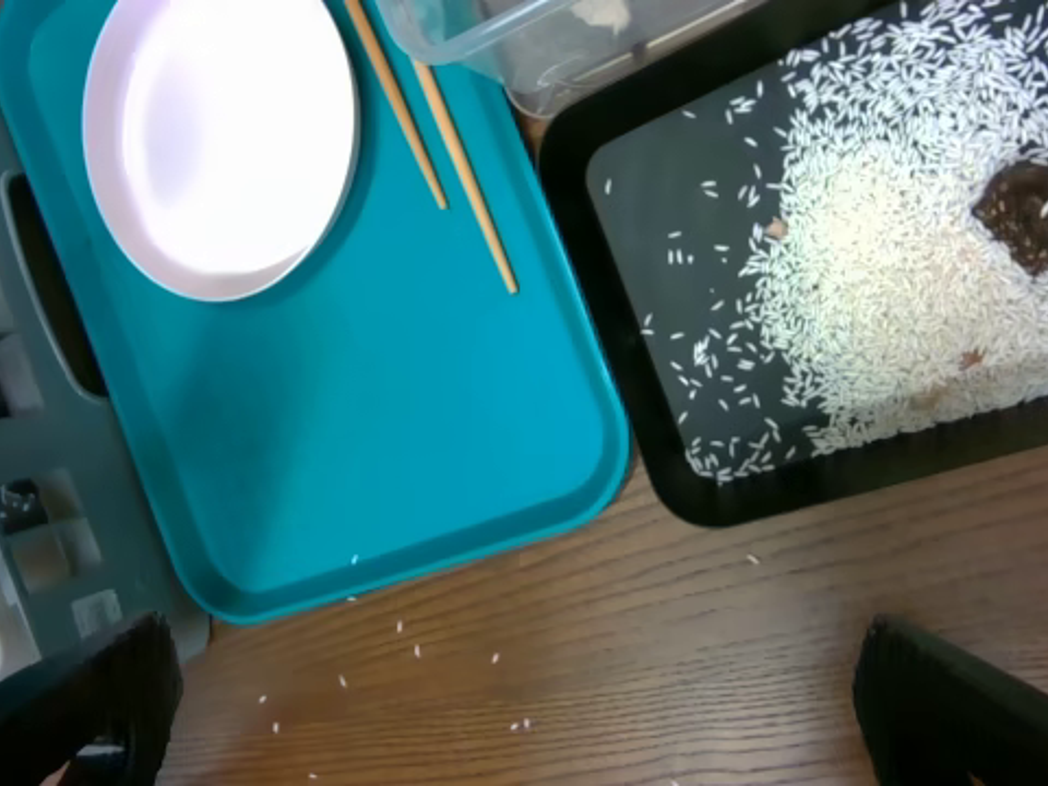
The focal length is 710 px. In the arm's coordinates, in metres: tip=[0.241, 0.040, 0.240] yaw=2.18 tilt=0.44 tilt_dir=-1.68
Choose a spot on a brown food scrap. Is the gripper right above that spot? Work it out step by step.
Brown food scrap: pixel (1035, 210)
Where the gripper would land: (697, 396)
Offset right in the image ~ 0.123 m
Offset up in the image ~ 0.079 m
Image right, in the arm's axes = (cos(yaw), sin(yaw)) = (cos(2.18), sin(2.18)) = (-0.572, 0.820)
Image up, in the arm's axes = (-sin(yaw), cos(yaw)) = (-0.820, -0.572)
Move = offset right * image right + offset up * image up = 0.123 * (-0.572, 0.820) + 0.079 * (-0.820, -0.572) = (-0.135, 0.056) m
Target = tip + move = (0.241, 0.040) + (-0.135, 0.056) = (0.106, 0.096) m
Distance to move = sqrt((-0.135)**2 + 0.056**2) = 0.146 m
Lined up (within 0.02 m)? 0.146 >= 0.02, so no
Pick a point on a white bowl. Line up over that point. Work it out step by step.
White bowl: pixel (221, 105)
Where the gripper would land: (697, 396)
Offset right in the image ~ -0.263 m
Offset up in the image ~ 0.148 m
Image right, in the arm's axes = (cos(yaw), sin(yaw)) = (cos(2.18), sin(2.18)) = (-0.572, 0.820)
Image up, in the arm's axes = (-sin(yaw), cos(yaw)) = (-0.820, -0.572)
Move = offset right * image right + offset up * image up = -0.263 * (-0.572, 0.820) + 0.148 * (-0.820, -0.572) = (0.029, -0.300) m
Target = tip + move = (0.241, 0.040) + (0.029, -0.300) = (0.270, -0.260) m
Distance to move = sqrt(0.029**2 + (-0.300)**2) = 0.301 m
Already lined up (within 0.02 m)? 0.301 >= 0.02, so no
